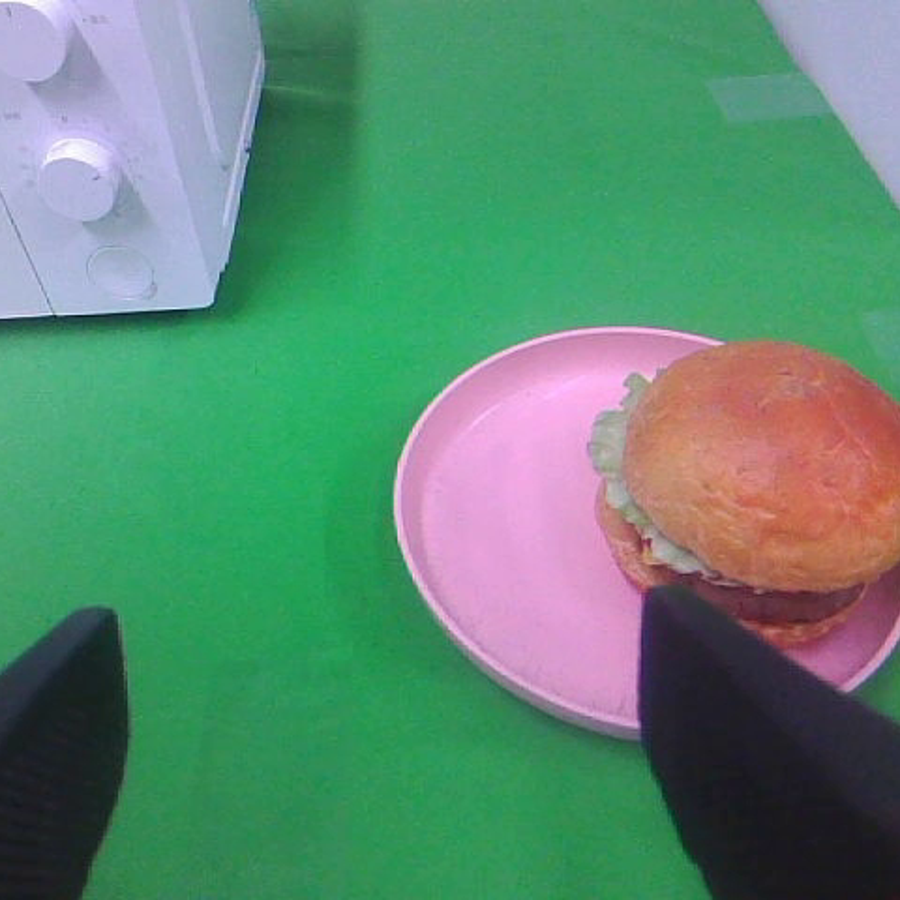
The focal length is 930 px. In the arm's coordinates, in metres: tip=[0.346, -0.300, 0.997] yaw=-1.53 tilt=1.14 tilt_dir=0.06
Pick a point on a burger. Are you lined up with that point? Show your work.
Burger: pixel (762, 479)
Where the gripper would land if lowered straight down: below the picture
Gap right in the picture ≈ 0.134 m
Gap up in the picture ≈ 0.147 m
Picture right, in the arm's axes = (cos(yaw), sin(yaw)) = (cos(-1.53), sin(-1.53)) = (0.041, -0.999)
Picture up, in the arm's axes = (-sin(yaw), cos(yaw)) = (0.999, 0.041)
Move = gap right * picture right + gap up * picture up = 0.134 * (0.041, -0.999) + 0.147 * (0.999, 0.041) = (0.152, -0.128) m
Goal = tip + move = (0.346, -0.300) + (0.152, -0.128) = (0.498, -0.428) m
Length of the move = sqrt(0.152^2 + (-0.128)^2) = 0.199 m
Lined up (within 0.02 m)? 0.199 >= 0.02, so no
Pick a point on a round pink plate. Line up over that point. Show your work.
Round pink plate: pixel (499, 509)
Where the gripper would land if lowered straight down: below the picture
Gap right in the picture ≈ 0.059 m
Gap up in the picture ≈ 0.207 m
Picture right, in the arm's axes = (cos(yaw), sin(yaw)) = (cos(-1.53), sin(-1.53)) = (0.041, -0.999)
Picture up, in the arm's axes = (-sin(yaw), cos(yaw)) = (0.999, 0.041)
Move = gap right * picture right + gap up * picture up = 0.059 * (0.041, -0.999) + 0.207 * (0.999, 0.041) = (0.209, -0.050) m
Goal = tip + move = (0.346, -0.300) + (0.209, -0.050) = (0.555, -0.350) m
Length of the move = sqrt(0.209^2 + (-0.050)^2) = 0.215 m
Lined up before the move (within 0.02 m)? 0.215 >= 0.02, so no
